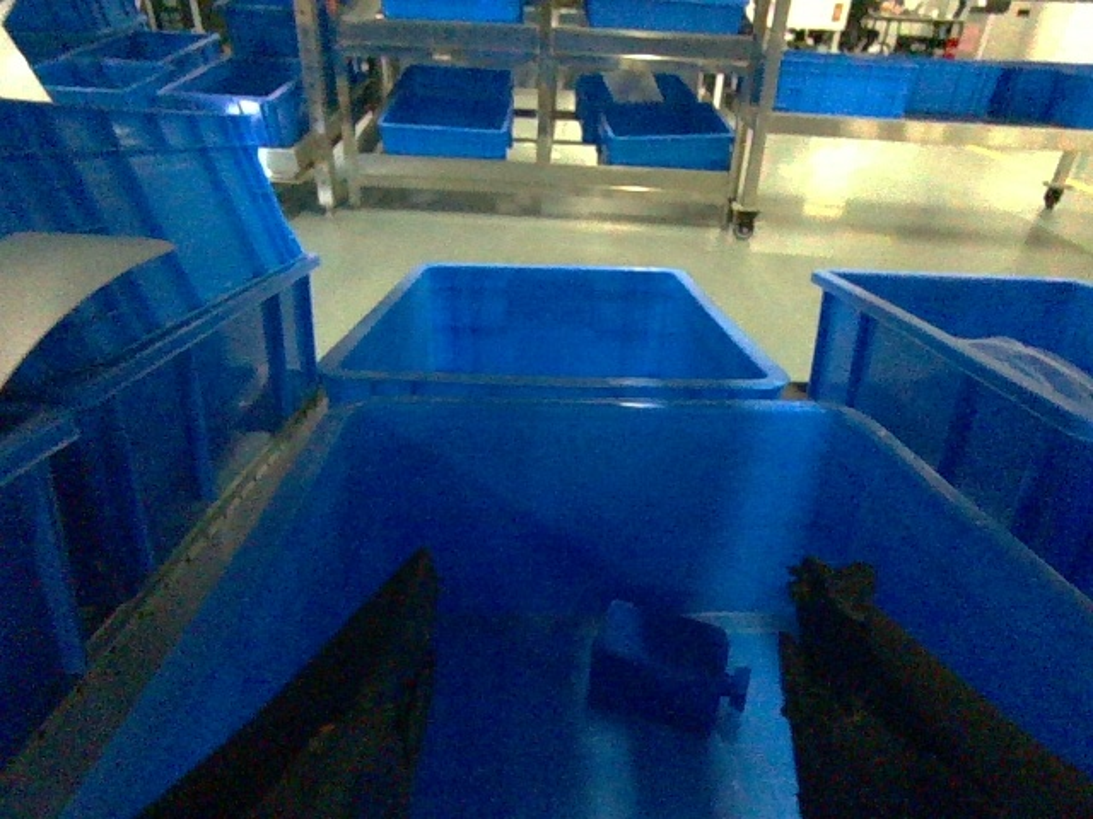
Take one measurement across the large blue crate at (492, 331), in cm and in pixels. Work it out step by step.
Physical size ≈ 32.3 cm
Edges: (348, 333), (738, 329)
Size in pixels = sqrt((738 - 348)^2 + (333 - 329)^2) = 390 px
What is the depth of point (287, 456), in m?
0.670
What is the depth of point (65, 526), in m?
0.425
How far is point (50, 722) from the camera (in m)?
0.373
